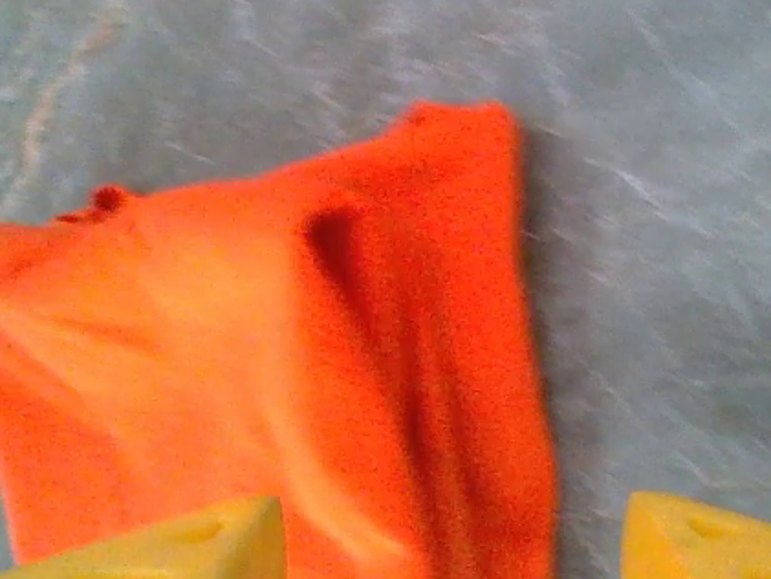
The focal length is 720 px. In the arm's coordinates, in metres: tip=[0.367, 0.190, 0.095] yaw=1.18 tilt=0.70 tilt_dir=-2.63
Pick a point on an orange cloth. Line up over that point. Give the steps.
Orange cloth: at (303, 334)
Going straight down, the gripper lands at: (650, 399)
Gap right in the image ≈ -0.044 m
Gap up in the image ≈ 0.020 m
Image right, in the arm's axes = (cos(yaw), sin(yaw)) = (cos(1.18), sin(1.18)) = (0.381, 0.925)
Image up, in the arm's axes = (-sin(yaw), cos(yaw)) = (-0.925, 0.381)
Move = gap right · image right + gap up · image up = -0.044 · (0.381, 0.925) + 0.020 · (-0.925, 0.381) = (-0.035, -0.033) m
Target = tip + move = (0.367, 0.190) + (-0.035, -0.033) = (0.332, 0.157) m
Length of the move = √((-0.035)² + (-0.033)²) = 0.048 m
Lined up already (within 0.02 m)? 0.048 ≥ 0.02, so no
